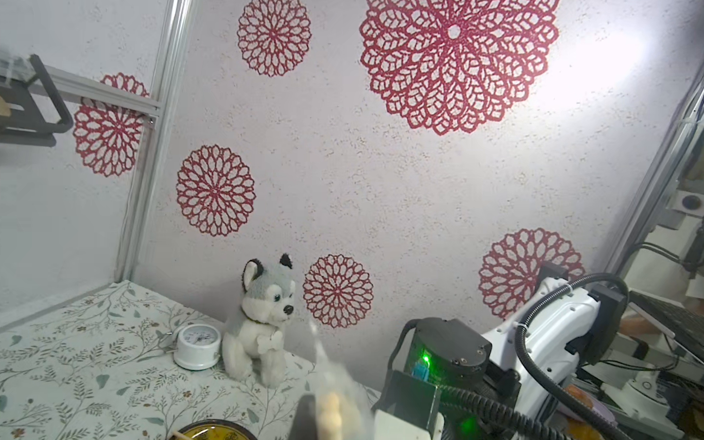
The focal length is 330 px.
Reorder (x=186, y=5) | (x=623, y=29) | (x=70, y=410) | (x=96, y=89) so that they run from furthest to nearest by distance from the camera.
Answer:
(x=186, y=5), (x=623, y=29), (x=96, y=89), (x=70, y=410)

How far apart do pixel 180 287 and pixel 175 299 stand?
36 mm

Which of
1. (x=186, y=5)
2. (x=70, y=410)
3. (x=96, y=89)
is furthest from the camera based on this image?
(x=186, y=5)

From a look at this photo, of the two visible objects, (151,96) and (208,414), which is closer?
(208,414)

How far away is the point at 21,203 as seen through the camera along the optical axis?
20.58 inches

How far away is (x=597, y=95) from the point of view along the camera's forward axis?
670 millimetres

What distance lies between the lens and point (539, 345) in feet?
1.21

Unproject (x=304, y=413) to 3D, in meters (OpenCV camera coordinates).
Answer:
(-0.012, 0.043, 0.076)

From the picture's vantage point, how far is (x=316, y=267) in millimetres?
776

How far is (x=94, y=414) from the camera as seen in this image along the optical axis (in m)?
0.46

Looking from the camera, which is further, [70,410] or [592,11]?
[592,11]

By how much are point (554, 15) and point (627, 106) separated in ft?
0.72

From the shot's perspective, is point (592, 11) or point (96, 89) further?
point (592, 11)

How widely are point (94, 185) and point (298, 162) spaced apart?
42.4 centimetres

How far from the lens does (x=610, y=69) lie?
0.66m

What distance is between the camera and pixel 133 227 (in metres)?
0.78

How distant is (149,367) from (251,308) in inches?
8.22

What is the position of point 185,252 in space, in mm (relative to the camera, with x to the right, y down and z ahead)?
(-424, 78, 808)

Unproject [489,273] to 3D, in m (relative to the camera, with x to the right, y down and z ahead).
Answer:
(0.300, 0.112, 0.735)

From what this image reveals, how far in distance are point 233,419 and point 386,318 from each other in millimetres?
375

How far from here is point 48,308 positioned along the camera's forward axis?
2.027 ft

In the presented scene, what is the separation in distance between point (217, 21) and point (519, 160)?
721 mm

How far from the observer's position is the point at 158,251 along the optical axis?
32.13 inches
